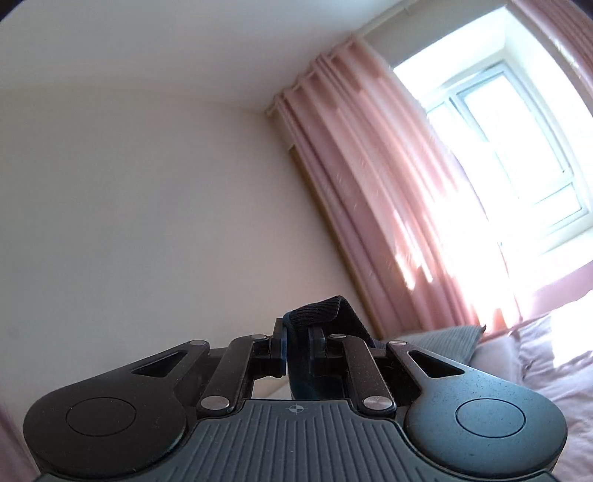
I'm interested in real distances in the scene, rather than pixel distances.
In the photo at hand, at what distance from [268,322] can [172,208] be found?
695mm

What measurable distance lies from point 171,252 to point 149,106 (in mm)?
909

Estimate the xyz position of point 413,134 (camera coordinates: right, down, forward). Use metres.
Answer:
(0.687, -0.727, 1.421)

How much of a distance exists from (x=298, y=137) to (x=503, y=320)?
1.77m

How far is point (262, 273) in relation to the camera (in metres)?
1.38

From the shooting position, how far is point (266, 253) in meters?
1.45

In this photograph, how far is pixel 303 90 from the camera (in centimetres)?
172.6

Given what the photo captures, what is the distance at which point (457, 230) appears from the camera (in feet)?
4.55

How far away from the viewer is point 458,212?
53.81 inches

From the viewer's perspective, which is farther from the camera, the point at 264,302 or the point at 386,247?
the point at 386,247

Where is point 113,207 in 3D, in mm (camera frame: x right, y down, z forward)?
(-753, -206, 949)

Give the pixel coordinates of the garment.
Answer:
(318, 309)

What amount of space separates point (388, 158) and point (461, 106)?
104.1cm

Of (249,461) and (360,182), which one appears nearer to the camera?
(249,461)

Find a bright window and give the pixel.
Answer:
(511, 148)

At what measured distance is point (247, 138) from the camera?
5.577 ft

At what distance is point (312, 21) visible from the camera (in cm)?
125.8

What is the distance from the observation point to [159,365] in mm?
77

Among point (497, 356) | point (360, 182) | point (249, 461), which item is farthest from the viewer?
point (360, 182)
